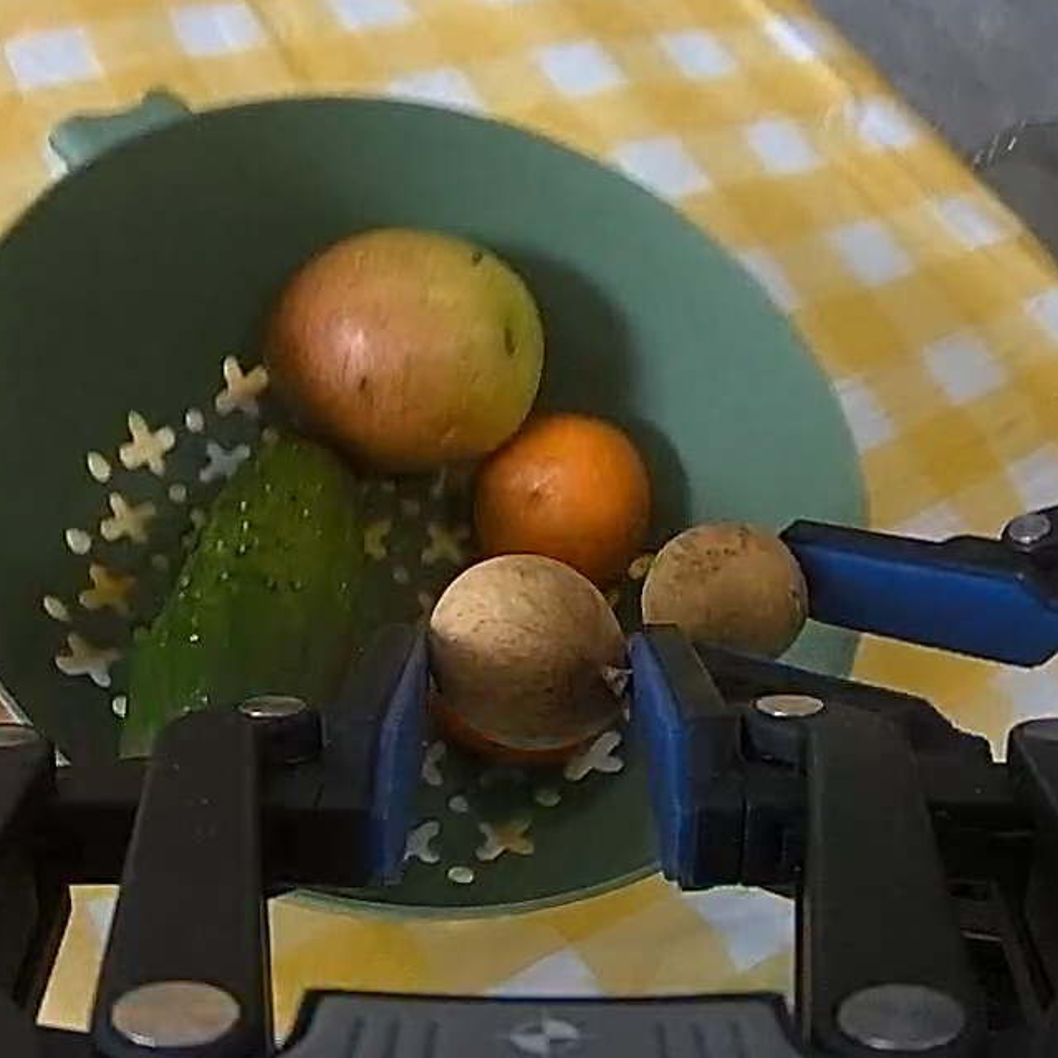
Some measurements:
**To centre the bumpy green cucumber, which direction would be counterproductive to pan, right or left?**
Right

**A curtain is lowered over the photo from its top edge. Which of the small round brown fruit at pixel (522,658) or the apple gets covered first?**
The apple

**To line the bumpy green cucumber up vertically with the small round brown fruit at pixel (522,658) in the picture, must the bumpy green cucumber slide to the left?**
No

